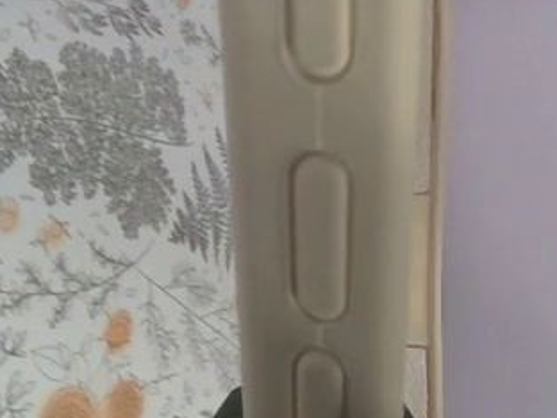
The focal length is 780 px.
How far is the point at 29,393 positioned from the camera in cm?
35.4

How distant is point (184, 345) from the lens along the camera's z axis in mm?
456

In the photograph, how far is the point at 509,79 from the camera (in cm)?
83.7

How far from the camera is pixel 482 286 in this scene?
0.834 m

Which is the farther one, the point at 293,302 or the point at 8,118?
the point at 8,118

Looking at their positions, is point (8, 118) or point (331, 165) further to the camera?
point (8, 118)

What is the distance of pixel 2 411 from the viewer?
0.341 metres

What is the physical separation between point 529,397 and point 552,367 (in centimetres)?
4.0

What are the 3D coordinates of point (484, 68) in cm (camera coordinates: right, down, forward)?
(23.2, -15.8, 85.2)

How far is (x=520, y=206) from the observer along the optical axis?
82.2cm

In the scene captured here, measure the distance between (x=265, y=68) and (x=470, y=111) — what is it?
0.845m

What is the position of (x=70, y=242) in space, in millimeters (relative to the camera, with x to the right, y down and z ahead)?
(-101, 15, 380)

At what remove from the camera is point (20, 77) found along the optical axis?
358 millimetres

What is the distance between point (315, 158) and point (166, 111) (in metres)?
0.415

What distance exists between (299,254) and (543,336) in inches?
31.88

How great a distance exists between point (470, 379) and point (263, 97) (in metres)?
0.836

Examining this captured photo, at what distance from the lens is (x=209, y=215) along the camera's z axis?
0.486m

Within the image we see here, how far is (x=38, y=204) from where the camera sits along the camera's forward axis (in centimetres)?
36.3

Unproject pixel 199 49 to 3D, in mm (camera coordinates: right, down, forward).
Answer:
(-50, -102, 487)
